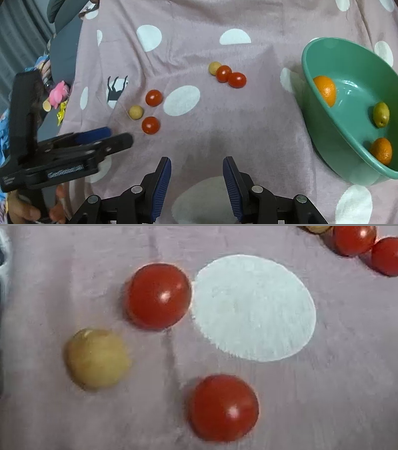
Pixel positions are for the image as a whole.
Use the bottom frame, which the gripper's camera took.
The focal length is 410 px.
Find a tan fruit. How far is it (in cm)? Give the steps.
Position in the image: (97, 359)
Opposite edges: (89, 328), (104, 389)
Size in pixels = sqrt((104 - 89)^2 + (389 - 328)^2) = 63 px
True size ≈ 2.7 cm
Distance from the camera = focal length * true size / size in pixels = 410 * 2.7 / 63 = 17.6 cm
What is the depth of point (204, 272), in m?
0.22
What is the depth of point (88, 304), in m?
0.19
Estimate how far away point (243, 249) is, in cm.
23.5
